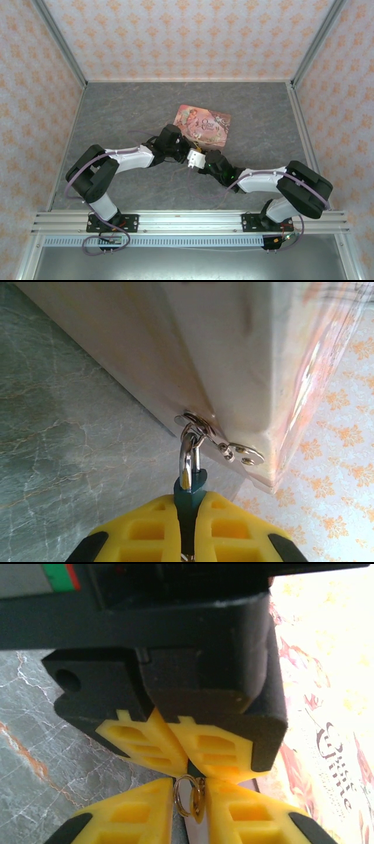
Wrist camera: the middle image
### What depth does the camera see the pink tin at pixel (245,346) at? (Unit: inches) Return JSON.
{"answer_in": 1.8}

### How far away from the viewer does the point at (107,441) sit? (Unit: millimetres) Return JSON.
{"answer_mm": 144}

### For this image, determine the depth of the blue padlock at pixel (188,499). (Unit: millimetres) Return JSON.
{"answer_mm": 78}

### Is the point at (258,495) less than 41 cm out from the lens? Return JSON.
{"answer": false}

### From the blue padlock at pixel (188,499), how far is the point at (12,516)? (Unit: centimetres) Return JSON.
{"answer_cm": 9.7}

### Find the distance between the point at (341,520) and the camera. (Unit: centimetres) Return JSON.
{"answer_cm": 53.5}

